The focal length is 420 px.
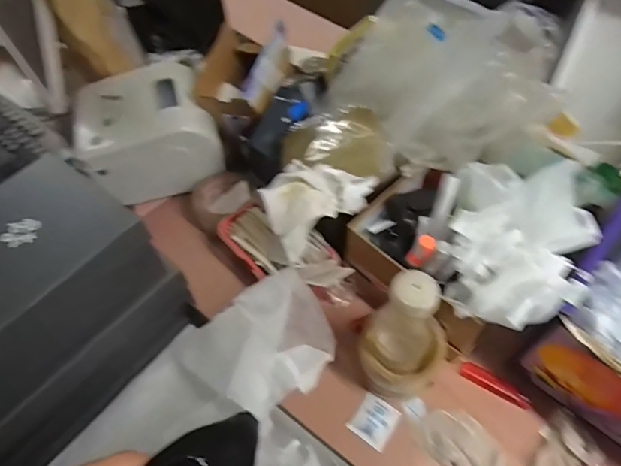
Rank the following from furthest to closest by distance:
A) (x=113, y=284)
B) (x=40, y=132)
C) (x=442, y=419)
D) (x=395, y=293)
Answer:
(x=40, y=132) > (x=442, y=419) > (x=113, y=284) > (x=395, y=293)

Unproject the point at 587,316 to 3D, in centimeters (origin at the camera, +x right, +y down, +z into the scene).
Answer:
(26.5, 8.0, 40.1)

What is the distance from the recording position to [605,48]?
54.3 centimetres

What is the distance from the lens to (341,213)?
50.8 centimetres

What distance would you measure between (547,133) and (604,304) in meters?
0.234

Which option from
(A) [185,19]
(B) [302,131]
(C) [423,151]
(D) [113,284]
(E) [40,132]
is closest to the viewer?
(D) [113,284]

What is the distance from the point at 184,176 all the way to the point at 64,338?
310mm

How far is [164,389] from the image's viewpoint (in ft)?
1.528

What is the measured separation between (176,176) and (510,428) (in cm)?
55.7

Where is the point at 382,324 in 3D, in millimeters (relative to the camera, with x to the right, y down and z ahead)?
(79, 99, 457)

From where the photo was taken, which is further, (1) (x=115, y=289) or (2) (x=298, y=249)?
(2) (x=298, y=249)

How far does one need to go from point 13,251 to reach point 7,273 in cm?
2.2

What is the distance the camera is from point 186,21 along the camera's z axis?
880mm

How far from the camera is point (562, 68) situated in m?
0.575

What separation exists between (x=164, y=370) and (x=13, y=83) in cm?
78.9

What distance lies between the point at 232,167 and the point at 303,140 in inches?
4.96

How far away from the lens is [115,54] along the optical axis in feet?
2.160

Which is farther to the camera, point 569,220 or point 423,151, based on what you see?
point 423,151

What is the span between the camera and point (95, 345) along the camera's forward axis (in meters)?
0.457

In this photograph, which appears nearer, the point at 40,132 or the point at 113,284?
the point at 113,284

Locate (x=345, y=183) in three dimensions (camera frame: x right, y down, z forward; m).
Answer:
(0.043, -0.062, 0.519)

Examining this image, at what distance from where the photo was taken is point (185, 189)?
673 millimetres

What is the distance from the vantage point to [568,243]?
41.9 centimetres
